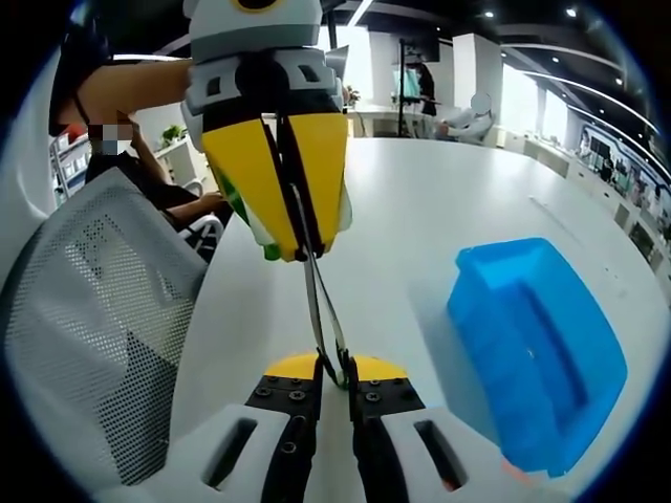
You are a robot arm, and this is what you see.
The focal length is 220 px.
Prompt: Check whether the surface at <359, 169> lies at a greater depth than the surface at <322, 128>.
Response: yep

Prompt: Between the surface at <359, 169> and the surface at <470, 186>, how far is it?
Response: 22.1cm

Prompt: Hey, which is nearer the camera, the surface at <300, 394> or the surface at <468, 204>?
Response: the surface at <300, 394>

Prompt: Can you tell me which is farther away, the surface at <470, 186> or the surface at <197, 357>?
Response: the surface at <470, 186>

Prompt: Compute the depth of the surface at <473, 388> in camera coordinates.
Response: 10.9cm

